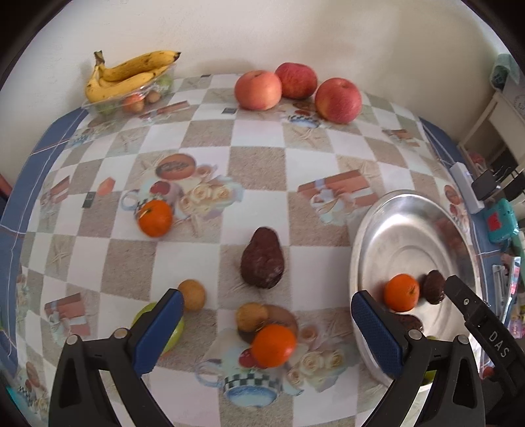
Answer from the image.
Operator: With left and right reversed by mistake, which of the dark wrinkled avocado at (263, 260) or the dark fruit at (434, 280) would be picked as 'the one on the right'?
a: the dark fruit
b: the dark wrinkled avocado
Robot: b
Operator: If the robot grabbed at the view's centre and missed the steel bowl at (405, 233), on which side of the steel bowl at (405, 233) did that attempt land, left or right?
a: right
b: left
Robot: b
Operator: Is the list [the dark fruit at (434, 280), the dark wrinkled avocado] already sorted by image x from largest to smallest, with x growing rightward?
a: yes
b: no
Robot: a
Operator: Say someone nudges the steel bowl at (405, 233) straight away from the middle of the picture. Would it slide right or left?
a: left
b: right
Robot: b
